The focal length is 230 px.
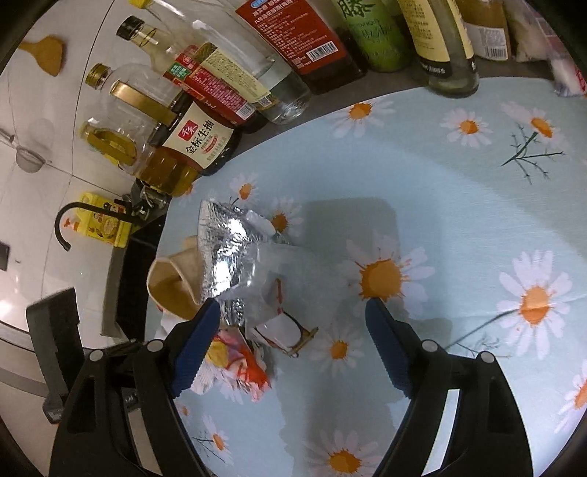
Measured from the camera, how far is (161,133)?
0.24m

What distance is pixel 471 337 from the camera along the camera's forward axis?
3.37 inches

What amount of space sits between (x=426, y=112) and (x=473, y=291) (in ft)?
0.46

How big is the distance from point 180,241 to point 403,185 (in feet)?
1.02

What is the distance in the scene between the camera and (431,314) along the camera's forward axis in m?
0.11

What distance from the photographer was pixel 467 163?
0.11 meters

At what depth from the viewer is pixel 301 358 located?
14.7 cm

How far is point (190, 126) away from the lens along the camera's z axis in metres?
0.24

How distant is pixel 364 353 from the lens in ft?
0.40

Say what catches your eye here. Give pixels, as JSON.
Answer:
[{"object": "sink faucet", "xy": [58, 224]}]

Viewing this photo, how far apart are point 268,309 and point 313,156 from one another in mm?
142

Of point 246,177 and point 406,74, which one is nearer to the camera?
point 406,74

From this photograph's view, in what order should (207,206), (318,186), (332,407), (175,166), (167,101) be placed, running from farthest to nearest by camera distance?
(175,166)
(167,101)
(318,186)
(207,206)
(332,407)

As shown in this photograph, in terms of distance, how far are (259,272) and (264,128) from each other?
0.697ft

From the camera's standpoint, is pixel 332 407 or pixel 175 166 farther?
pixel 175 166

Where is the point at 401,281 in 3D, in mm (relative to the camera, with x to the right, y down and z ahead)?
(66, 23, 123)

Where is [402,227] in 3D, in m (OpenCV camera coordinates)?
(0.071, -0.010, 0.132)

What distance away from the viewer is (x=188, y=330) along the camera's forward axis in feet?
0.27
